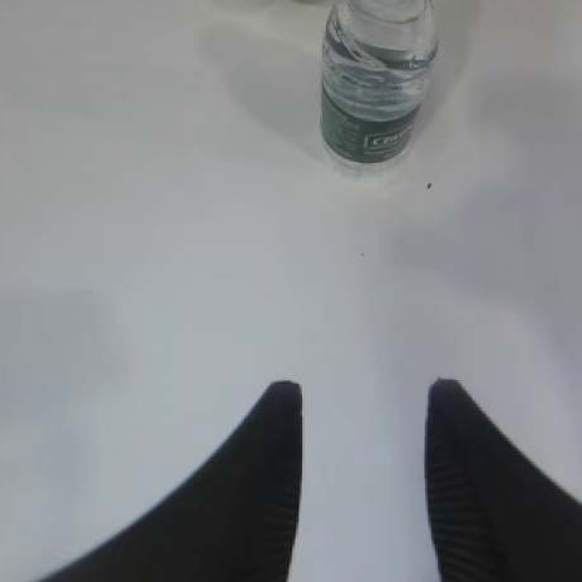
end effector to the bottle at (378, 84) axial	22.3 centimetres.
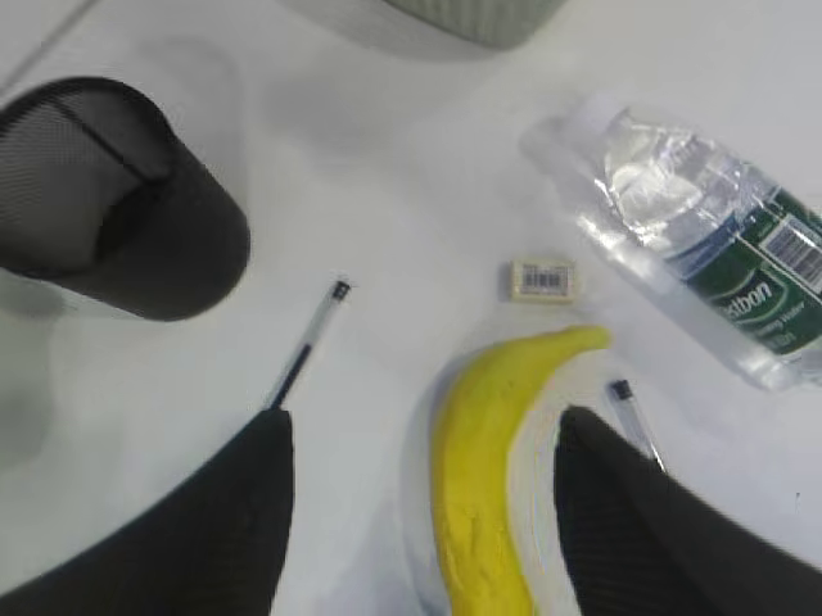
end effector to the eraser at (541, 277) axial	19.8 centimetres.
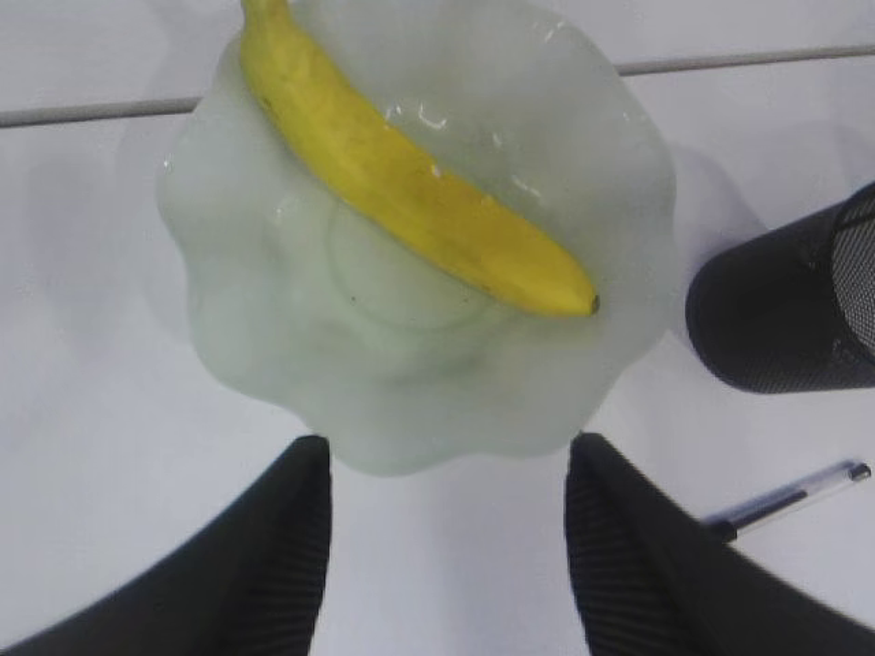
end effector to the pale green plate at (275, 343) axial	17.6 centimetres.
